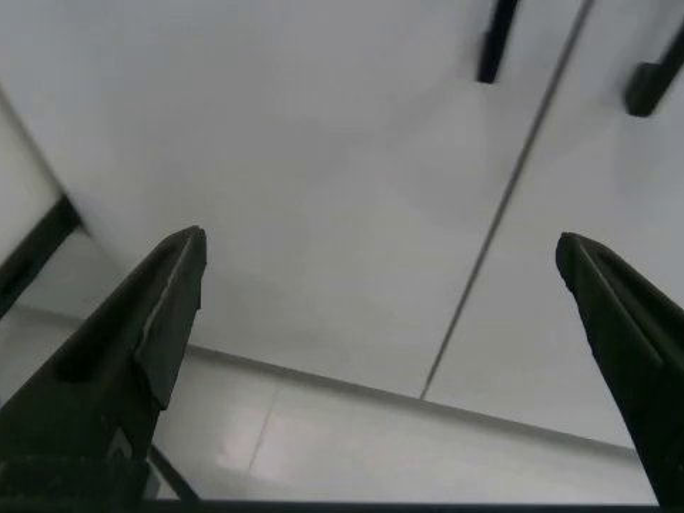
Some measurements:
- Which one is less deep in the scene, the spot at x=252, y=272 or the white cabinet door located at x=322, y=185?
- The white cabinet door located at x=322, y=185.
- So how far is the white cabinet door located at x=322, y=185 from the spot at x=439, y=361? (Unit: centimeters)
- ~27.5 cm.
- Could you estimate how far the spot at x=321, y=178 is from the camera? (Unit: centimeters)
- ~37.2 cm.
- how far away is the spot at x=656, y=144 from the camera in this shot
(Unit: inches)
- ~11.0 in.
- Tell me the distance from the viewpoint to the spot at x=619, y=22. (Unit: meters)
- ~0.236 m.
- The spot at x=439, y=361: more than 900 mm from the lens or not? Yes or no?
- No.
